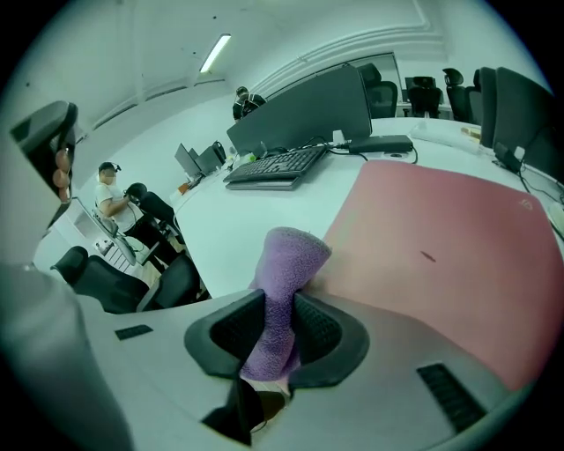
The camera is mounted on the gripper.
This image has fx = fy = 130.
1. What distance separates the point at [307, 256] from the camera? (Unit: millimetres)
99 millimetres
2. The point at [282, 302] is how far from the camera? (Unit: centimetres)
9.0 centimetres
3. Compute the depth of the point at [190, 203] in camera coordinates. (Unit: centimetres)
69.4 centimetres
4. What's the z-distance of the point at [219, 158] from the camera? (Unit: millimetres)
1101 millimetres
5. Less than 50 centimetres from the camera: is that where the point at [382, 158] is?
Yes
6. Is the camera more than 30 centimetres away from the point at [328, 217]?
No
